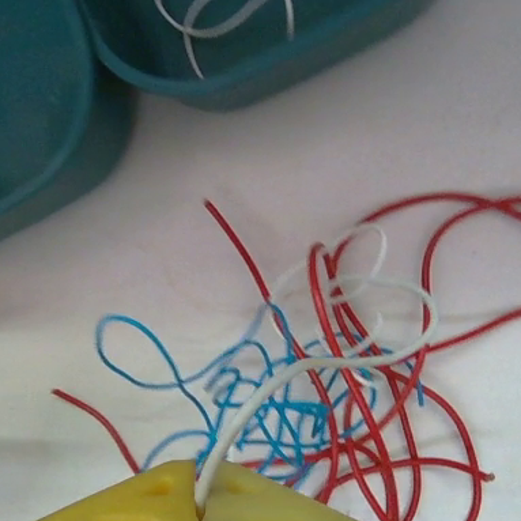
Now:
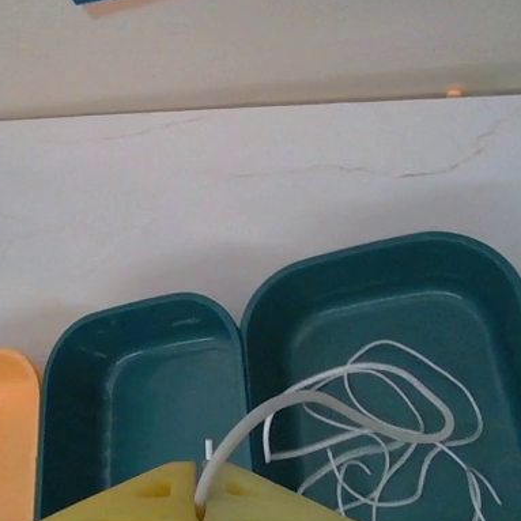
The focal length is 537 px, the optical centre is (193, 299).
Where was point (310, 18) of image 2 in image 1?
out of view
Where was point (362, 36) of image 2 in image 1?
out of view
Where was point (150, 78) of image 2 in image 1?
out of view
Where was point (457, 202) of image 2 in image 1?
out of view
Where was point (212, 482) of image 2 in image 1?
on the gripper
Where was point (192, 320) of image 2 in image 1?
out of view
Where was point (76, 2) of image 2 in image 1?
out of view
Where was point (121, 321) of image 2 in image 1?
out of view
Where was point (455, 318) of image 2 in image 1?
out of view
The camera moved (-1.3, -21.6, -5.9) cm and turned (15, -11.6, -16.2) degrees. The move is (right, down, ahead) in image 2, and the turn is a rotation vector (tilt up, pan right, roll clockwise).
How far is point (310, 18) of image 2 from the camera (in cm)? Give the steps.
Same point in image 1: out of view, so can't triangulate
Depth by eye ~ 38.2 cm
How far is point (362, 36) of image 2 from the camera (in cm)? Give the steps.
Same point in image 1: out of view, so can't triangulate
Depth by eye ~ 38.5 cm
